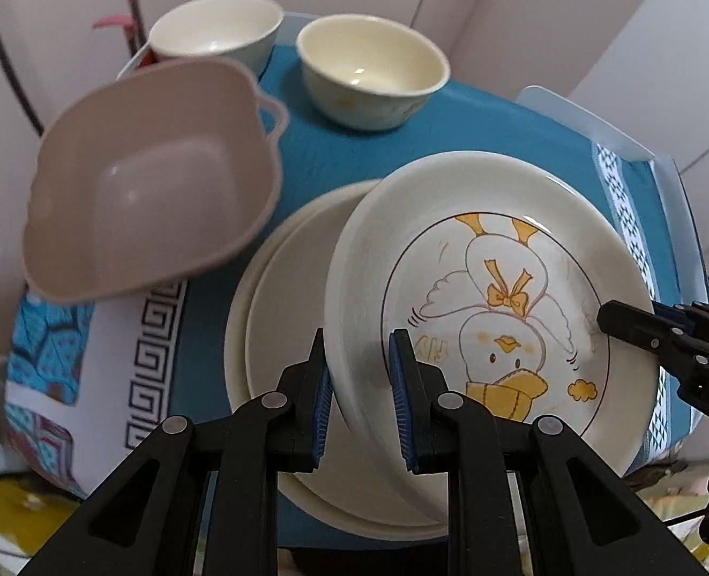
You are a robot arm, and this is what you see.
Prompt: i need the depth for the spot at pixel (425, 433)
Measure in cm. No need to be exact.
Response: roughly 7 cm

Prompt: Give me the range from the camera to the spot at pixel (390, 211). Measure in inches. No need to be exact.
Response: roughly 6 in

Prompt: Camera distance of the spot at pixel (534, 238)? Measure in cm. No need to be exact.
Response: roughly 17 cm

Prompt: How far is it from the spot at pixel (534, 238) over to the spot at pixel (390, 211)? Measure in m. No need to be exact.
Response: roughly 0.09 m

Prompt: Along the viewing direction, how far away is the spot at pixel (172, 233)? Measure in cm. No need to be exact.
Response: roughly 21 cm

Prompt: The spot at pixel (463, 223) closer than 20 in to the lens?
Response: yes

